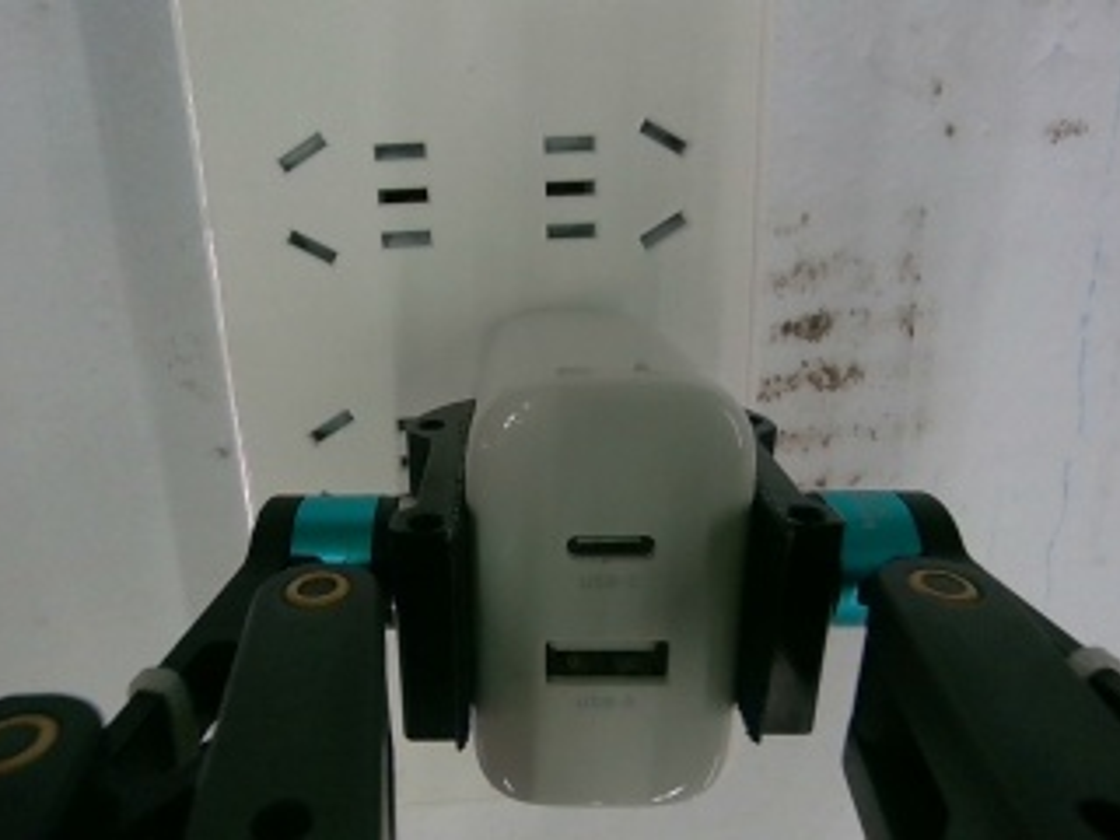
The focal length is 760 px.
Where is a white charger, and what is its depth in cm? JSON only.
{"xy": [610, 439], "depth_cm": 7.8}
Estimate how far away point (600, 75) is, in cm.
11.1
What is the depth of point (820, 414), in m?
0.158
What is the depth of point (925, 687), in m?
0.060
